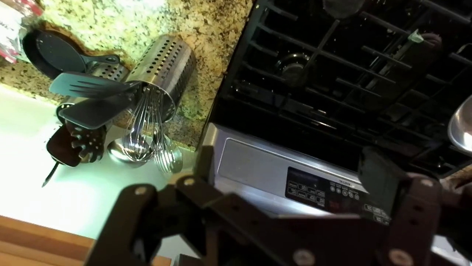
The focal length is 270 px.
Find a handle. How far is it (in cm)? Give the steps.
Position in the image: (112, 58)
Opposite edges: (82, 59), (119, 59)
Size in pixels = 119 - 82 = 37 px
True size: about 9.9 cm
Depth = focal length * true size / size in pixels = 270 * 9.9 / 37 = 72.2 cm
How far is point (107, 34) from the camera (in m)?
0.665
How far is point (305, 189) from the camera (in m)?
0.653
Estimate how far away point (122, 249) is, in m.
0.079
